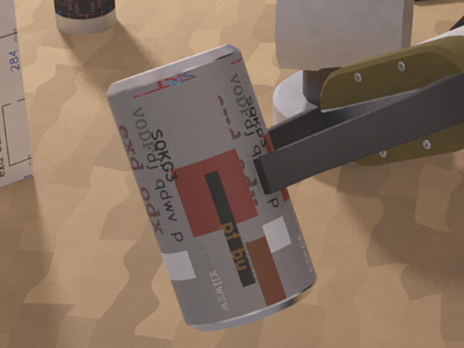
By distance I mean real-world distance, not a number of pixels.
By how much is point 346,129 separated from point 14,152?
0.446 metres

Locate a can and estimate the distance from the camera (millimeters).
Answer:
(212, 190), 637 millimeters

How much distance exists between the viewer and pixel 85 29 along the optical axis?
4.230ft

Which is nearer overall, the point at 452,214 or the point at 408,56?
the point at 408,56

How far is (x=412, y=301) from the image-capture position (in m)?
0.915

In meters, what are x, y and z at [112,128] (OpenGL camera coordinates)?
(-0.095, 0.036, -1.133)

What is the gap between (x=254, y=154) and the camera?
0.646m

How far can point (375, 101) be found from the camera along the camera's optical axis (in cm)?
74.2

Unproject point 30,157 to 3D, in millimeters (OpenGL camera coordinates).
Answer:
(-150, 12, -1062)

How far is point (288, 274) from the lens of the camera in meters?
0.649

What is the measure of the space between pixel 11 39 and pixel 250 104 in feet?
1.316

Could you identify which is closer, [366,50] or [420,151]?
[420,151]

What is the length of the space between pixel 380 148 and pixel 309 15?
38.0 centimetres

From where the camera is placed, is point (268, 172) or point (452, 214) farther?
point (452, 214)

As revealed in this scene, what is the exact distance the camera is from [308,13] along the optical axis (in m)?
1.030

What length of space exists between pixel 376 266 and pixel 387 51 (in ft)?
0.556

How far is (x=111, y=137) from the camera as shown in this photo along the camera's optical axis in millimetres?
1120

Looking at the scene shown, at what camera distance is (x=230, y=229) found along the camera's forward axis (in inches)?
25.17
